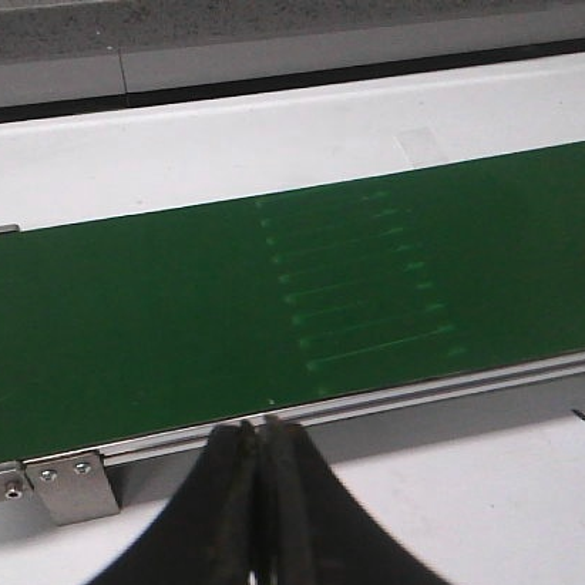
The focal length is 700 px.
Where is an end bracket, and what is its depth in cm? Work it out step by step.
Position in the image: (71, 486)
Endpoints: (38, 495), (108, 482)
Size in the image = sqrt((108 - 38)^2 + (495 - 482)^2) = 71 px
Actual size: about 3.3 cm
Distance from the camera = focal length * actual size / size in the image = 700 * 3.3 / 71 = 32.5 cm
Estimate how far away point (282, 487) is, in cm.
9.4
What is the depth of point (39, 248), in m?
0.399
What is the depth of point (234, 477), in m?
0.099
